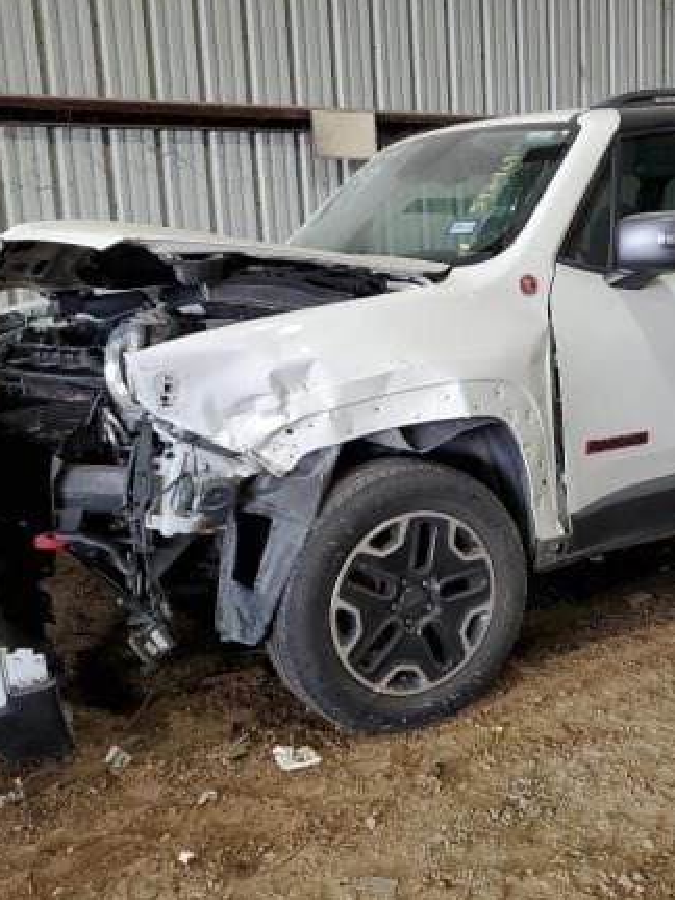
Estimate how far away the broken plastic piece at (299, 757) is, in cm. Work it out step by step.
Edge pixels: (272, 757), (321, 758)
Actual size ≈ 13.7 cm
Size in the image = √((321 - 272)² + (758 - 757)²) = 49 px
Focal length ≈ 1020 px
Depth = focal length · actual size / size in the image = 1020 · 13.7 / 49 = 285.2 cm
